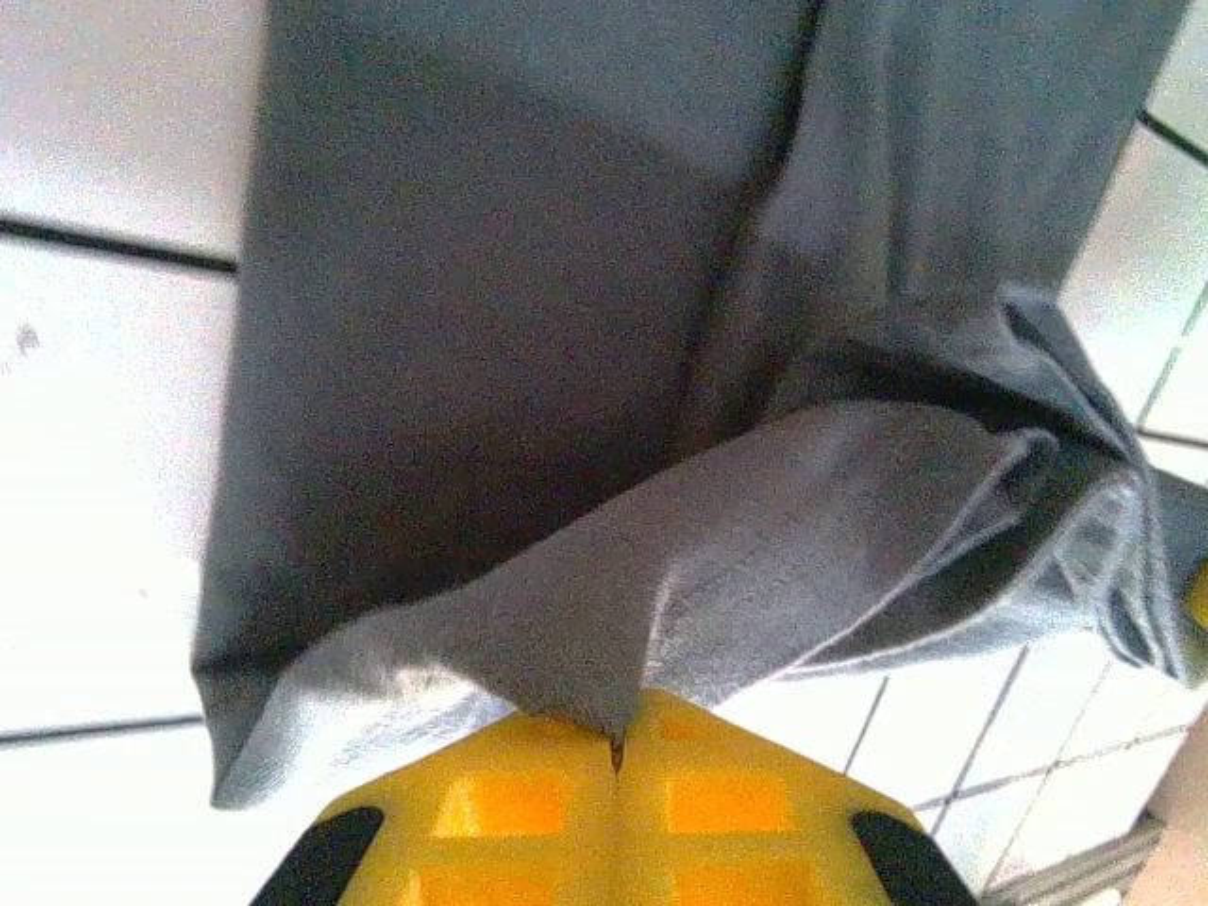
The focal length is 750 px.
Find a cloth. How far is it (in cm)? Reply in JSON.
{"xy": [661, 367], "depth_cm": 18.4}
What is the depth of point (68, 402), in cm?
12.9
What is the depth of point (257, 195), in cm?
12.8
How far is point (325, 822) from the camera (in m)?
0.06
